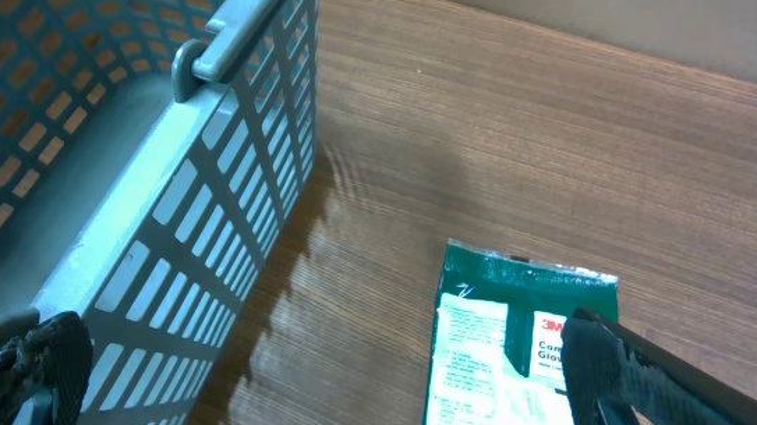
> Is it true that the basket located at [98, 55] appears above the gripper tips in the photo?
yes
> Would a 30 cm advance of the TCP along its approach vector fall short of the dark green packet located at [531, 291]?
no
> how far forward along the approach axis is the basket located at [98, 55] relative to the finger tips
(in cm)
36.7 cm
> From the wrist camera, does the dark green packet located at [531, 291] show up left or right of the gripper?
right
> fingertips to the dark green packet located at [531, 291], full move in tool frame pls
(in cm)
right 16.7 cm, down 17.4 cm, forward 21.9 cm
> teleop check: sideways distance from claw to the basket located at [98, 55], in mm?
left 220 mm
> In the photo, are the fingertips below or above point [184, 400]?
above
